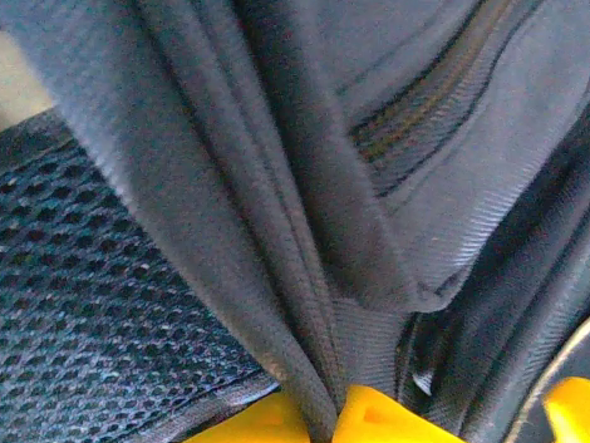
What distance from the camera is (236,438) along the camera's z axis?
0.072 metres

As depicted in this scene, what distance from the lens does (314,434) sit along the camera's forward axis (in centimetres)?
7.2

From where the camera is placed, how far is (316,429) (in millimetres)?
73

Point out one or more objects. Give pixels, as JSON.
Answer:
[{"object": "dark zipper", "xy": [442, 93]}, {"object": "dark blue mesh pocket", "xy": [52, 336]}]

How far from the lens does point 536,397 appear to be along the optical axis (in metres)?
0.183

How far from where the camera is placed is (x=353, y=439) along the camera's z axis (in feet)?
0.229
